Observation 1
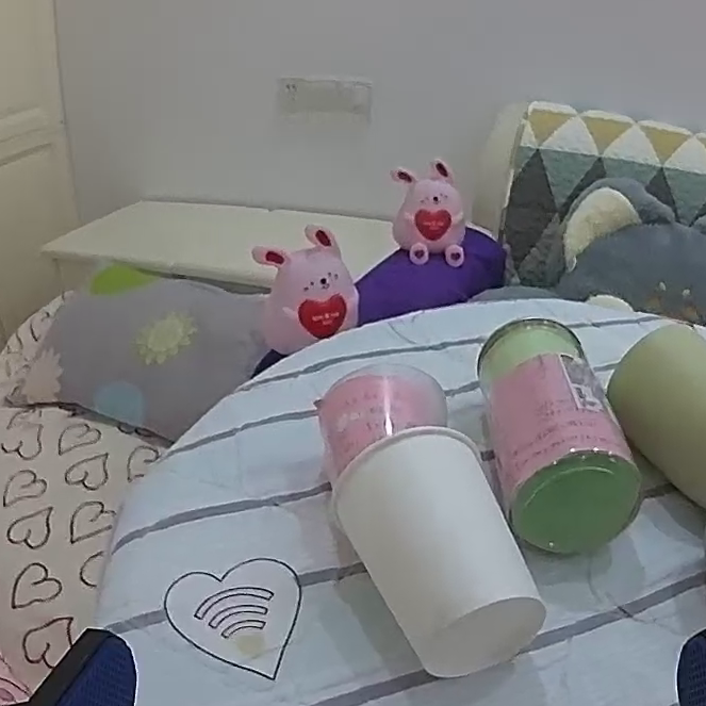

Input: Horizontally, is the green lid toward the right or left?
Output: right
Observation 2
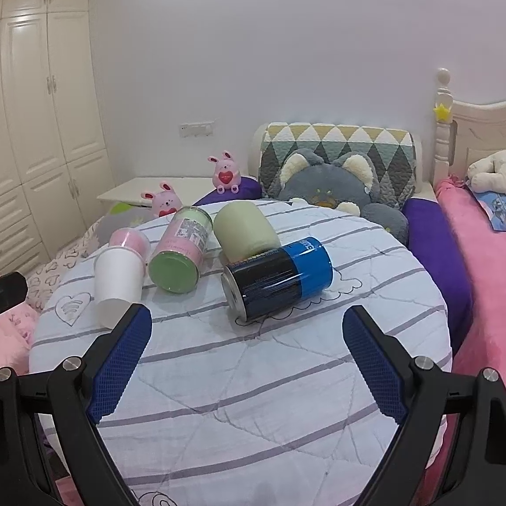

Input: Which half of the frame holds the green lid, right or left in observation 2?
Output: left
